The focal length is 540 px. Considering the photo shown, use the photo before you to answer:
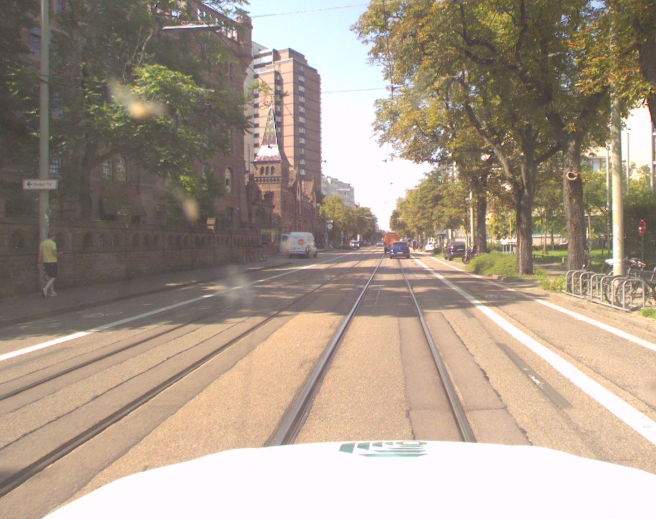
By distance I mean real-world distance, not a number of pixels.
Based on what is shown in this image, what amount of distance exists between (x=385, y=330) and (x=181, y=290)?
11640mm

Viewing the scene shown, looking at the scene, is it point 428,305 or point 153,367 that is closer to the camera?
point 153,367

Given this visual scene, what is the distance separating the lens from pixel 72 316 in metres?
12.7

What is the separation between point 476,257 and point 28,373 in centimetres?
2580

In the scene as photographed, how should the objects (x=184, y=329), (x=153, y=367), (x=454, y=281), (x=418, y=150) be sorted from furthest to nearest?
(x=418, y=150)
(x=454, y=281)
(x=184, y=329)
(x=153, y=367)

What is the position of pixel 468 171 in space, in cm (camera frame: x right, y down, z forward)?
(839, -509, 3110)

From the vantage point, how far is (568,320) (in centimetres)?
985

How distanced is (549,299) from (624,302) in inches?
117

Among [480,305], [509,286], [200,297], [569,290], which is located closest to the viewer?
[480,305]

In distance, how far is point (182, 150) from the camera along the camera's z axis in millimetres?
21551

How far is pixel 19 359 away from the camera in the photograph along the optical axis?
7869mm

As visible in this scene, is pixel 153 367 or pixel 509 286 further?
pixel 509 286

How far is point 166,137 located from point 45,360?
665 inches

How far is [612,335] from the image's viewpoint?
8368 mm

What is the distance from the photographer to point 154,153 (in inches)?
963

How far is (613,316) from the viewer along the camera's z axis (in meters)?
10.7

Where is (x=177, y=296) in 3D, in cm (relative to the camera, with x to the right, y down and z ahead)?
(-442, 106, 1678)

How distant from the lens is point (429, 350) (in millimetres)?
7388

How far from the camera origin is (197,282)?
22.5 m

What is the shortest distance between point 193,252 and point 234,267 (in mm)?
3859

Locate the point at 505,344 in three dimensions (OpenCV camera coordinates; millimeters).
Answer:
(2611, 1215, 7728)

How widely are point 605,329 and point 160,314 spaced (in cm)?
898

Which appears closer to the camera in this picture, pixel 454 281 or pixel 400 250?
pixel 454 281
